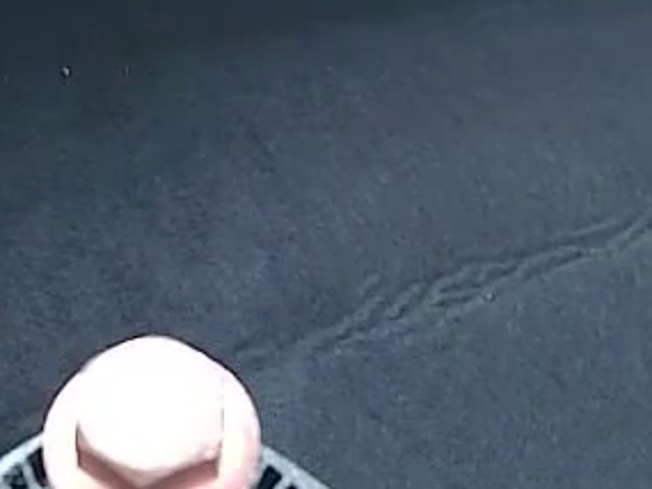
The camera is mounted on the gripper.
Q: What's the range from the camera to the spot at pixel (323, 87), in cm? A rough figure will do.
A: 41 cm
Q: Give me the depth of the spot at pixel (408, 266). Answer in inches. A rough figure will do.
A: 15 in
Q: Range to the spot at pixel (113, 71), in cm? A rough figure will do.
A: 36 cm
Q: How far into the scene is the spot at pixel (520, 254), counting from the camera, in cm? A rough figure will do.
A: 41 cm
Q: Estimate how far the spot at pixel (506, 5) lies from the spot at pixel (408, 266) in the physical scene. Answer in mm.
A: 176 mm
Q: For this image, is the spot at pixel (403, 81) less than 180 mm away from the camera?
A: No
